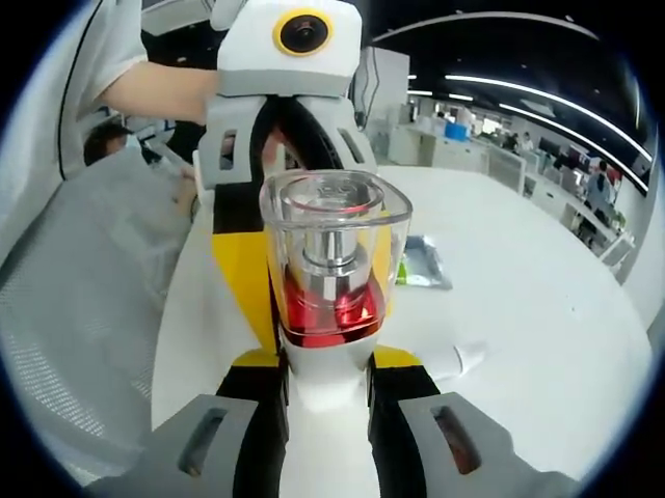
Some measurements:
the point at (432, 350) camera distance: 18.3 cm
the point at (391, 359) camera distance: 8.7 cm
the point at (411, 133) camera distance: 306.7 cm
